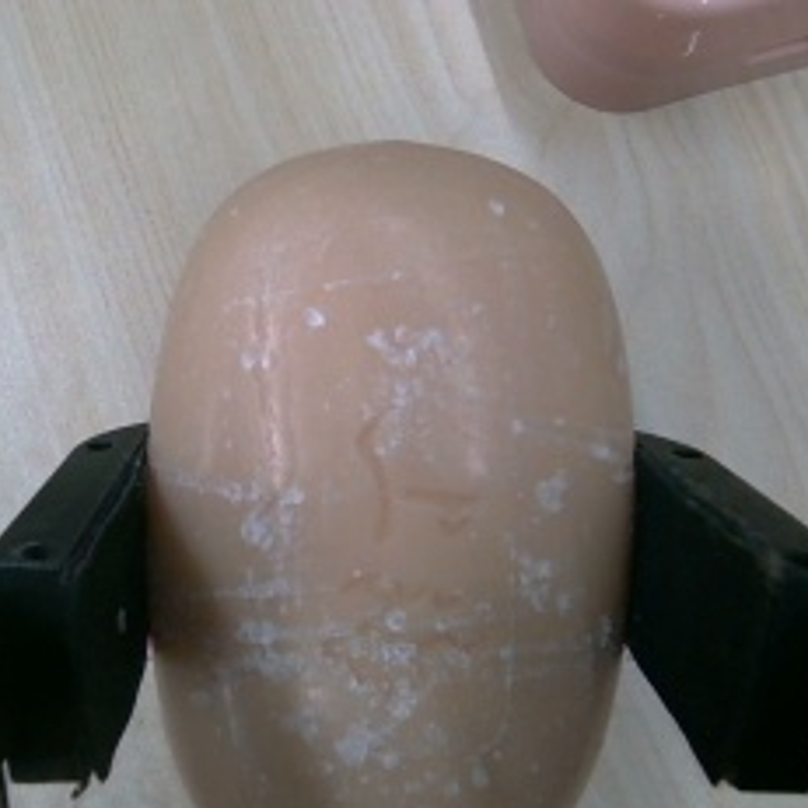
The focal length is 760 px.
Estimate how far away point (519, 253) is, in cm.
7.9
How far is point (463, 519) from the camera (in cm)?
7.3
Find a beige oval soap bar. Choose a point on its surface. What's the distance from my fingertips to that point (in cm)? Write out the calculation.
Where the fingertips would meet: pixel (366, 463), depth ≈ 11.2 cm
Beige oval soap bar: pixel (393, 442), depth ≈ 7.3 cm
Forward = object depth − fingertip depth = 7.3 − 11.2 = -3.9 cm
Right of the fingertips ≈ 0.0 cm
Down from the fingertips ≈ -0.4 cm
Straight-line distance = √(forward² + right² + down²) = √((-3.9)² + 0.0² + (-0.4)²) = 3.9 cm
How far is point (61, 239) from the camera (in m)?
0.161
